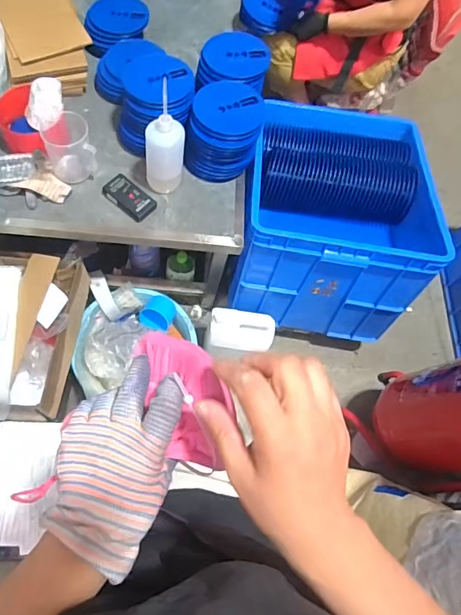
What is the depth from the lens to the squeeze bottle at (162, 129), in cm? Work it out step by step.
Edge pixels: (164, 77), (164, 194)
Actual span across the view ≈ 27.8 cm
Span in the image = 194 - 77 = 117 px
Focal length ≈ 440 px
Depth = focal length · actual span / span in the image = 440 · 27.8 / 117 = 104.5 cm
